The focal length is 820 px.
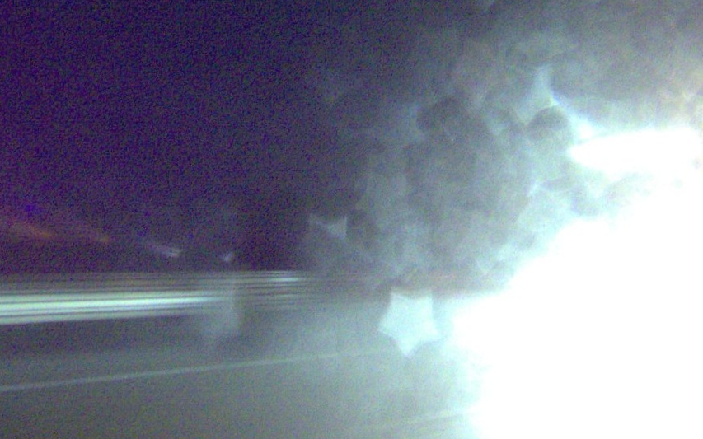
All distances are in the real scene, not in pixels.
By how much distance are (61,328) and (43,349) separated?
3022 millimetres

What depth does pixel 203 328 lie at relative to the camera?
15.6 meters

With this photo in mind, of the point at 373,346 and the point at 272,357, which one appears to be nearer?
the point at 272,357

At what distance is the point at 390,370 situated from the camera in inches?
403

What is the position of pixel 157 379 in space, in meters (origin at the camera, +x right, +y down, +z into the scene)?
(-2.21, 1.75, 9.17)

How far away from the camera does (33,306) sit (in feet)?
40.2

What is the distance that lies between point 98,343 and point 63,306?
79 centimetres

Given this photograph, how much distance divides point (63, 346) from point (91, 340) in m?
0.65

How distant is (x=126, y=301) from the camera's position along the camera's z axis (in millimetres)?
13351

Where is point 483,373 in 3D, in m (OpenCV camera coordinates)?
(1.60, 1.82, 10.02)

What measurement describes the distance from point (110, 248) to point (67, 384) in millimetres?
31086

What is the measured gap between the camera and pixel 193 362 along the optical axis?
10.6 metres

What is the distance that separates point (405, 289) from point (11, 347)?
852cm

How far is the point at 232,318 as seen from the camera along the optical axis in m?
18.0

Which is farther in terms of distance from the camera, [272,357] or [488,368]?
[272,357]

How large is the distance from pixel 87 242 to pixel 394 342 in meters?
29.9

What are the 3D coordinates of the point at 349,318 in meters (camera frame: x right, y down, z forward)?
(-0.06, 2.03, 17.38)

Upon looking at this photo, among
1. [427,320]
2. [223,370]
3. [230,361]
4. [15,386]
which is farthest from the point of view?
[427,320]

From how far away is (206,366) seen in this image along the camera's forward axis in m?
10.3

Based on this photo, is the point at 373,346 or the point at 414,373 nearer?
the point at 414,373

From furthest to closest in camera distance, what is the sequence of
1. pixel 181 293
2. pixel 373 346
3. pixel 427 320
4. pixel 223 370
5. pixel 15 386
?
pixel 427 320 → pixel 181 293 → pixel 373 346 → pixel 223 370 → pixel 15 386

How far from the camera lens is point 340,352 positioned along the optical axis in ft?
39.3

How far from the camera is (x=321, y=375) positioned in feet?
31.0
